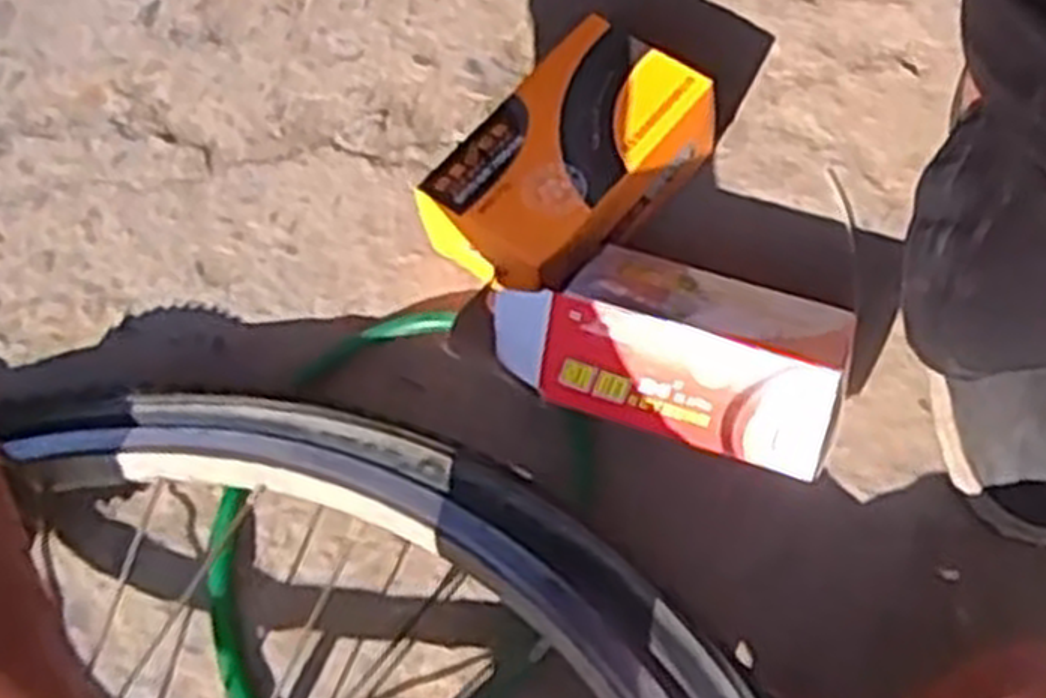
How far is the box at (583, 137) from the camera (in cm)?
53.7
